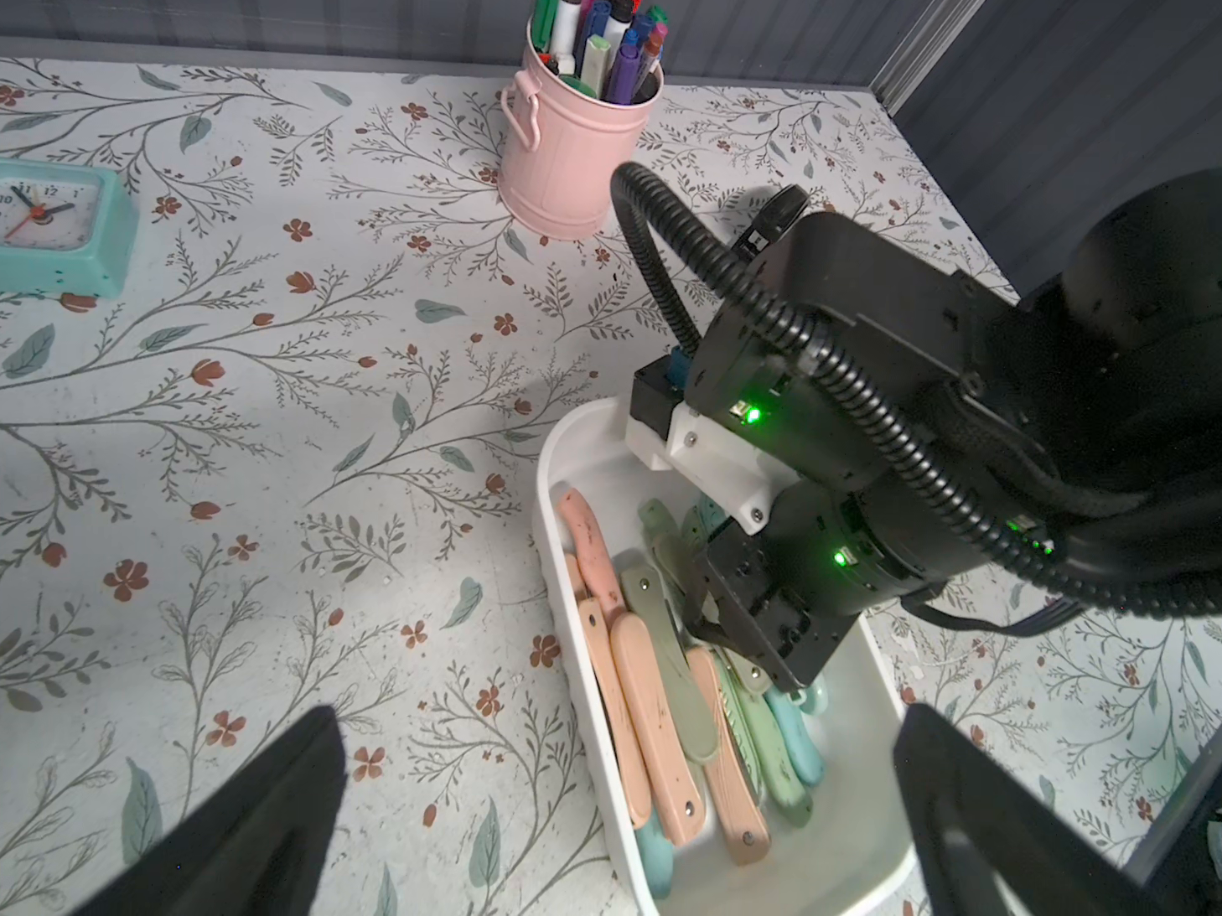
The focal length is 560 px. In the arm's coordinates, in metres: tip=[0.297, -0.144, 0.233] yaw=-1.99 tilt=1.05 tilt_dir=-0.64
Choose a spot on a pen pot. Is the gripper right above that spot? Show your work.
Pen pot: at (570, 138)
Where the gripper would land: (461, 761)
Offset right in the picture: about 0.015 m
Offset up in the picture: about 0.328 m
Picture right, in the arm's axes = (cos(yaw), sin(yaw)) = (cos(-1.99), sin(-1.99)) = (-0.407, -0.913)
Picture up, in the arm's axes = (-sin(yaw), cos(yaw)) = (0.913, -0.407)
Move = offset right * picture right + offset up * picture up = 0.015 * (-0.407, -0.913) + 0.328 * (0.913, -0.407) = (0.293, -0.147) m
Goal = tip + move = (0.297, -0.144) + (0.293, -0.147) = (0.590, -0.291) m
Distance to move = sqrt(0.293^2 + (-0.147)^2) = 0.328 m
Lined up (within 0.02 m)? 0.328 >= 0.02, so no
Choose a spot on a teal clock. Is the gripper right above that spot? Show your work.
Teal clock: at (39, 233)
Where the gripper would land: (461, 761)
Offset right in the picture: about -0.242 m
Offset up in the picture: about 0.217 m
Picture right, in the arm's axes = (cos(yaw), sin(yaw)) = (cos(-1.99), sin(-1.99)) = (-0.407, -0.913)
Picture up, in the arm's axes = (-sin(yaw), cos(yaw)) = (0.913, -0.407)
Move = offset right * picture right + offset up * picture up = -0.242 * (-0.407, -0.913) + 0.217 * (0.913, -0.407) = (0.297, 0.133) m
Goal = tip + move = (0.297, -0.144) + (0.297, 0.133) = (0.594, -0.011) m
Distance to move = sqrt(0.297^2 + 0.133^2) = 0.325 m
Lined up (within 0.02 m)? 0.325 >= 0.02, so no
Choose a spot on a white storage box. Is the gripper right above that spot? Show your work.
White storage box: at (832, 868)
Where the gripper would land: (461, 761)
Offset right in the picture: about 0.172 m
Offset up in the picture: about -0.043 m
Picture right, in the arm's axes = (cos(yaw), sin(yaw)) = (cos(-1.99), sin(-1.99)) = (-0.407, -0.913)
Picture up, in the arm's axes = (-sin(yaw), cos(yaw)) = (0.913, -0.407)
Move = offset right * picture right + offset up * picture up = 0.172 * (-0.407, -0.913) + (-0.043) * (0.913, -0.407) = (-0.109, -0.140) m
Goal = tip + move = (0.297, -0.144) + (-0.109, -0.140) = (0.188, -0.284) m
Distance to move = sqrt((-0.109)^2 + (-0.140)^2) = 0.177 m
Lined up (within 0.02 m)? 0.177 >= 0.02, so no
